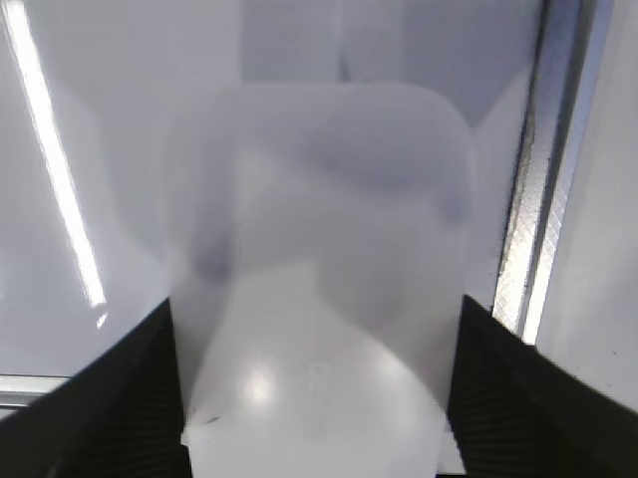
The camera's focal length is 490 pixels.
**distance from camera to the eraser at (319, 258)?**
9.8 cm

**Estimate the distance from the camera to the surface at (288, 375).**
10.6 cm

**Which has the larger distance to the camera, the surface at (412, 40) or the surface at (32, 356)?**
the surface at (32, 356)

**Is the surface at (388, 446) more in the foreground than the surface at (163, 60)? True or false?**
true

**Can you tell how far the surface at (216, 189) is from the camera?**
9.5 cm

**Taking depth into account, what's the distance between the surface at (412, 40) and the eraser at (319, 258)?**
8.4 cm

